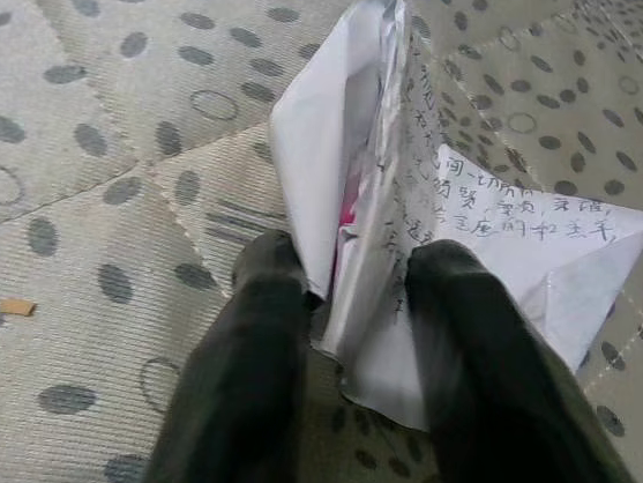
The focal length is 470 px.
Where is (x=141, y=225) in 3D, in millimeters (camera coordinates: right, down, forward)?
(-38, -3, 98)

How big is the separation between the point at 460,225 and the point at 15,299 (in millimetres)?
102

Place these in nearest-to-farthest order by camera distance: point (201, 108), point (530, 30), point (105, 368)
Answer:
point (105, 368) < point (201, 108) < point (530, 30)

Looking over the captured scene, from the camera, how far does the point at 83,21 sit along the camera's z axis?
0.11 metres

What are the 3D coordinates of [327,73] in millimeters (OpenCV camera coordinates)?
(1, -35, 98)

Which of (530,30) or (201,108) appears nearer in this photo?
(201,108)

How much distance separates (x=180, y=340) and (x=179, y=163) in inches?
1.55

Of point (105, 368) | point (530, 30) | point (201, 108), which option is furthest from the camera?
point (530, 30)

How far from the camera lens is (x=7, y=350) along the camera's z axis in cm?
8.3

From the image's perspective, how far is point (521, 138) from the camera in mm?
141

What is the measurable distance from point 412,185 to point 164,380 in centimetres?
6.7

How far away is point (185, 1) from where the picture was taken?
12.3 centimetres

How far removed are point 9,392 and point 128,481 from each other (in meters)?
0.03

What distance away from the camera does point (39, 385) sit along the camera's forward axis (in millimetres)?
82

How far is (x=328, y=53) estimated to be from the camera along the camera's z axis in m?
0.10

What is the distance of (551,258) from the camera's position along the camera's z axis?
115 mm

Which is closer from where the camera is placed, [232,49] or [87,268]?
[87,268]

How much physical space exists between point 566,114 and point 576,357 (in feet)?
0.28

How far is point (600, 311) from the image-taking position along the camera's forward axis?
112 mm

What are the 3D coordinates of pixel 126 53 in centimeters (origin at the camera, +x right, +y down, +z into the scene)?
(-4.7, -4.5, 11.2)

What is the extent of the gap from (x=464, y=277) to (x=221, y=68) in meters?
0.08

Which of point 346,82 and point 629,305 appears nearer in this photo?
point 346,82

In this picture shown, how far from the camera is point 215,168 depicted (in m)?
0.11
